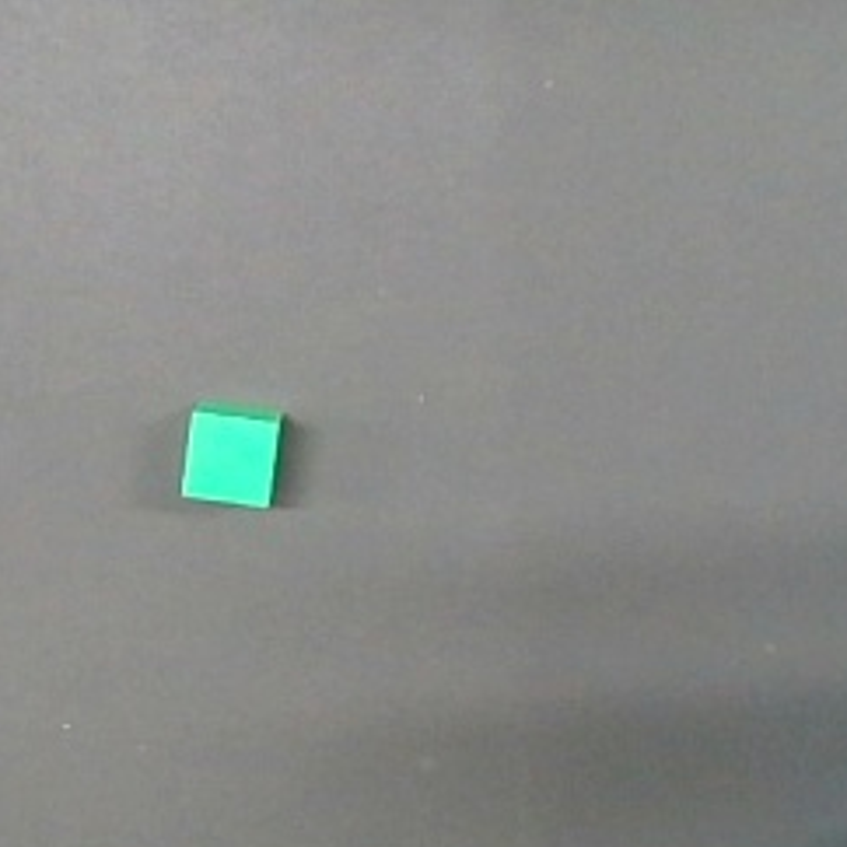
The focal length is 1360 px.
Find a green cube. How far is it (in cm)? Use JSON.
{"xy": [229, 463], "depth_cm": 54.5}
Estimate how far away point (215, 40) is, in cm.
54.1
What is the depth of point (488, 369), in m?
0.565
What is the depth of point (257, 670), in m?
0.594
